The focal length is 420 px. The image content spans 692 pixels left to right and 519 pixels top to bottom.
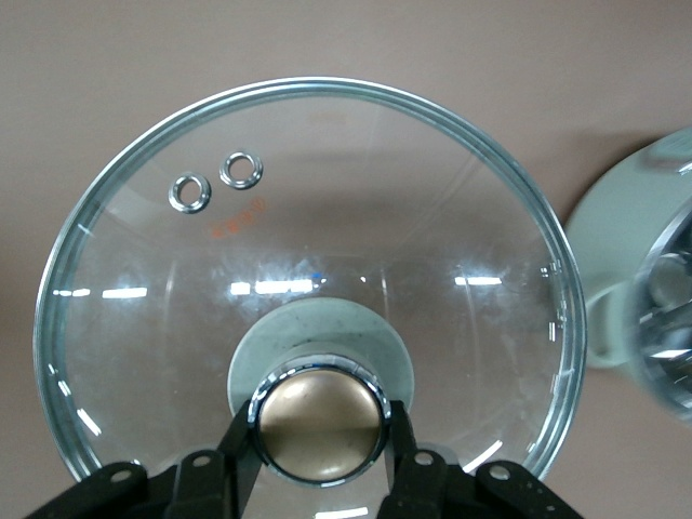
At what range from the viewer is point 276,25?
373 millimetres

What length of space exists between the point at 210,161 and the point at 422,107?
10.3cm

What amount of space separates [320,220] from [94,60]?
0.25 metres

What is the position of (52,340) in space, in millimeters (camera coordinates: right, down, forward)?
(-129, 33, 180)

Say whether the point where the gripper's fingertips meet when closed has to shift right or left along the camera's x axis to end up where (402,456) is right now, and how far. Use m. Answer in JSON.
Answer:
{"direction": "right", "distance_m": 0.025}

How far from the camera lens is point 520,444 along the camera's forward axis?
0.676 feet

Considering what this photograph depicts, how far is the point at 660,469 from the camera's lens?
1.674ft

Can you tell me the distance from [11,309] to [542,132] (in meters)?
0.57

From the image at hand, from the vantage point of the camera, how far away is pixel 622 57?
385mm

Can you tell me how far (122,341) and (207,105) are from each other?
0.383 ft

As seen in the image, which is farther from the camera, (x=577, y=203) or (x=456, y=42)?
(x=577, y=203)

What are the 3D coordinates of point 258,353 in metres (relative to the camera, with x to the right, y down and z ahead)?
(-0.034, 0.033, 0.156)

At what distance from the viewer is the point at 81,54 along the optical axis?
0.38 m

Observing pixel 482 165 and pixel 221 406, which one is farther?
pixel 221 406

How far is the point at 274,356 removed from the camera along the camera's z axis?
156 millimetres

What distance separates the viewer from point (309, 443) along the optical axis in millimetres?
132

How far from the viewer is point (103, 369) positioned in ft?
0.64

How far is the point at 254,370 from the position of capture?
156 mm

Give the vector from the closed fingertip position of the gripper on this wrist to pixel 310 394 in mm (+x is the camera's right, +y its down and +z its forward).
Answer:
(-2, -21, -32)

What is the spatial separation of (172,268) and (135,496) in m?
0.12

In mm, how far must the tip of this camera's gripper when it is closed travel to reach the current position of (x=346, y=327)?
40

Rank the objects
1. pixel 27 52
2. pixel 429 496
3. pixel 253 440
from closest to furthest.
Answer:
pixel 429 496 → pixel 253 440 → pixel 27 52

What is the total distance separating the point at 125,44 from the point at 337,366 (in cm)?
38.7

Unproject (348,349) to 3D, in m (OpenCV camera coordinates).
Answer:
(0.000, 0.032, 0.155)

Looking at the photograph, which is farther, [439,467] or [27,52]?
[27,52]

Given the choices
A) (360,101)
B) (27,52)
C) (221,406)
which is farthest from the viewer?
(27,52)

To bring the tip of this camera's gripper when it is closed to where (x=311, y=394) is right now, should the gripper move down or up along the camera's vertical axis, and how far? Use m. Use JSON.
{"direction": "up", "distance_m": 0.021}
